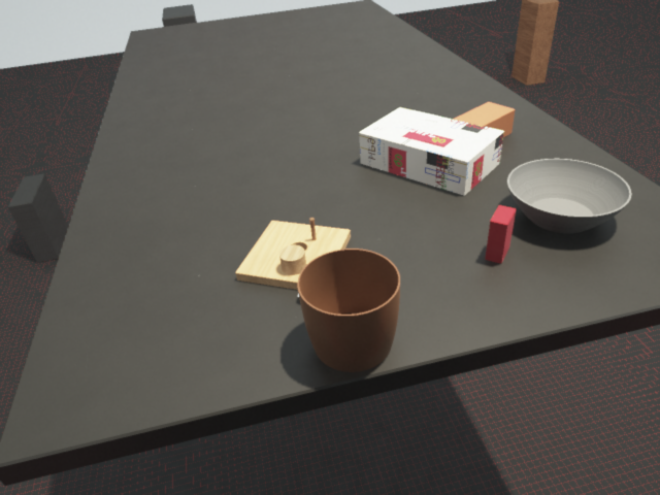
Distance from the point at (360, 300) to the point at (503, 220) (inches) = 7
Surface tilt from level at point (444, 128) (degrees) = 0
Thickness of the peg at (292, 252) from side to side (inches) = 1
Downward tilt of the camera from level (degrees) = 37
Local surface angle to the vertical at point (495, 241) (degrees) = 0
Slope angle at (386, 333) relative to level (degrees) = 85
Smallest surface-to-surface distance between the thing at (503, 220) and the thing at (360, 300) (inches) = 6
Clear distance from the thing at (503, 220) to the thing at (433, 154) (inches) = 4
